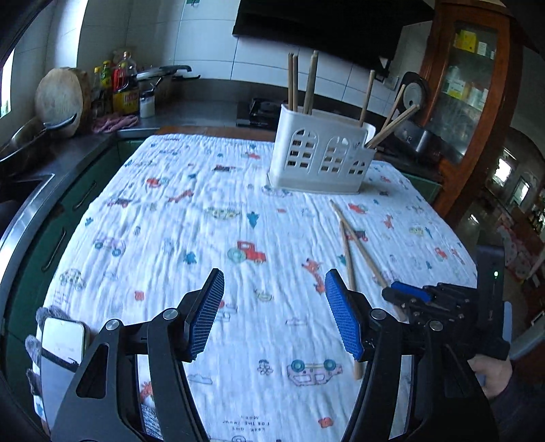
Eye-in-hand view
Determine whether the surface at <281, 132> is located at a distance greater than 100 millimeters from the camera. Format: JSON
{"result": true}
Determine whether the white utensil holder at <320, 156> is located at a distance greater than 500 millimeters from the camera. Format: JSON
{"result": false}
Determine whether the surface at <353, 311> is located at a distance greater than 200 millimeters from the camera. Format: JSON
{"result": false}
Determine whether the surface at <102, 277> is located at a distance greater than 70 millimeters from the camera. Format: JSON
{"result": true}
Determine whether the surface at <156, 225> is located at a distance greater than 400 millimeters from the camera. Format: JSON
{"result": false}
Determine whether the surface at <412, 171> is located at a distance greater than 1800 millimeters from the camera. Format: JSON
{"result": false}
